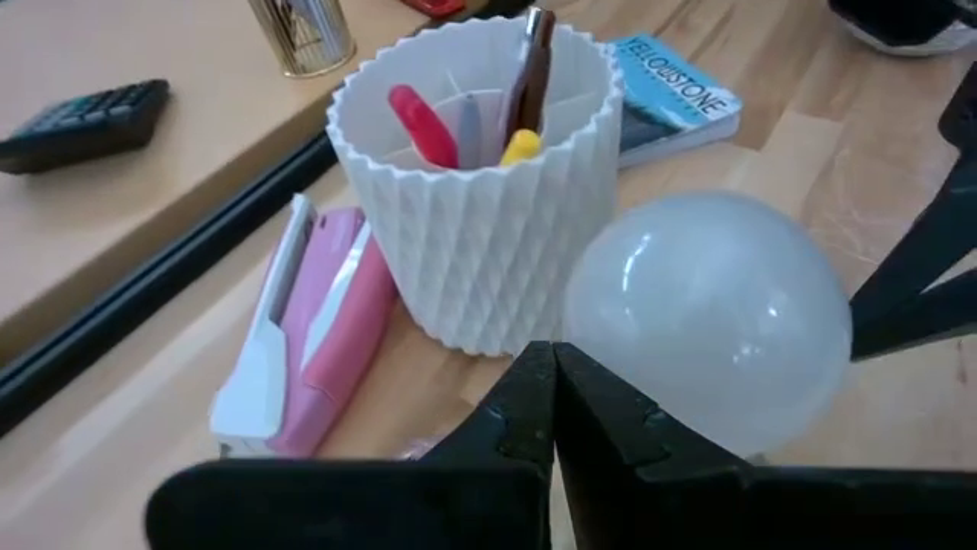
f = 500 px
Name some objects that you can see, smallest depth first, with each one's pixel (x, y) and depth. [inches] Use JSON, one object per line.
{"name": "yellow pen", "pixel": [524, 144], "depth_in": 6.3}
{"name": "red pen", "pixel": [432, 139], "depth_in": 7.3}
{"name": "white textured cup", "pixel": [481, 260], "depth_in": 7.5}
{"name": "brown pen", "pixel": [527, 95], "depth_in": 8.0}
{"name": "pink stapler", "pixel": [325, 301], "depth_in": 9.9}
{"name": "black calculator", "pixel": [119, 119], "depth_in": 16.2}
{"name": "gold wire cup", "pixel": [309, 38], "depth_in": 18.4}

